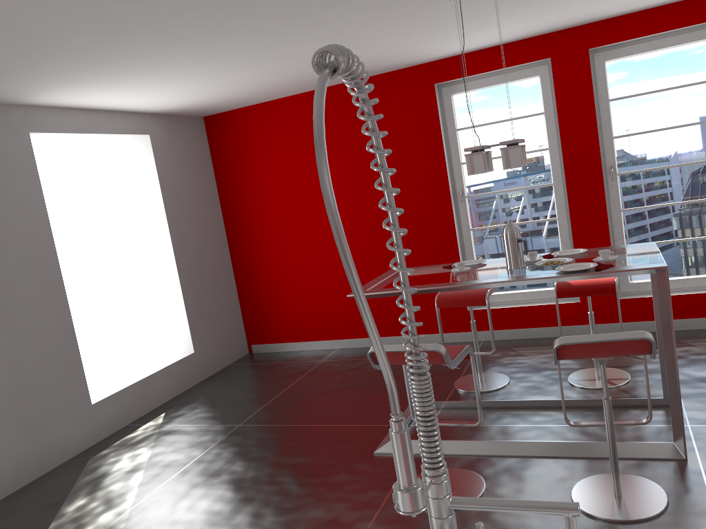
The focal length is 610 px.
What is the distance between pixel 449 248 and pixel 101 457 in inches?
133

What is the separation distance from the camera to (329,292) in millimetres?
6270

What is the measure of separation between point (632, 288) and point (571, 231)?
0.73 meters

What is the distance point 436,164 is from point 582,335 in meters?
3.30

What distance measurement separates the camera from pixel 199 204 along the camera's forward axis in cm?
624

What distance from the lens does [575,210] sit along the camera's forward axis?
17.2ft

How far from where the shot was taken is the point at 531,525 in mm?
2752

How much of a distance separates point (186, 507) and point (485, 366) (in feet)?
8.52

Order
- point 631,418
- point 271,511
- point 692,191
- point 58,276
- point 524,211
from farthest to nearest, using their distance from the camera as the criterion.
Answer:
point 524,211 → point 692,191 → point 58,276 → point 631,418 → point 271,511

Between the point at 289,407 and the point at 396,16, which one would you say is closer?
the point at 396,16

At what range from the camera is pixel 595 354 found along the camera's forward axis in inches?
102

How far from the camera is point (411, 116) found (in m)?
5.62

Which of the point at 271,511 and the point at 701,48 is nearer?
the point at 271,511

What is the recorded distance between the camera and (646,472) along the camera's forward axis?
9.93 feet

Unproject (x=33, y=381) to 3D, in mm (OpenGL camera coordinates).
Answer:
(-2246, -826, -4297)

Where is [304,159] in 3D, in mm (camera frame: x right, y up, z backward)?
(-485, 1050, -6106)

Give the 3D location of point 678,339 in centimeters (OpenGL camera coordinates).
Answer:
(259, -60, -487)

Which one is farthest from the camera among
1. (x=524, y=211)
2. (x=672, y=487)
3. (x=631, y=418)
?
(x=524, y=211)

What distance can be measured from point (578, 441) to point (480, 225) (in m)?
2.69

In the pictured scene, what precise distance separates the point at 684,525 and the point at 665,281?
3.61 ft

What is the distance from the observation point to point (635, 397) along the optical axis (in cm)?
392

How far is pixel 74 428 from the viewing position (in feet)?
15.0

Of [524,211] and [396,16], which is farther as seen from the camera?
[524,211]
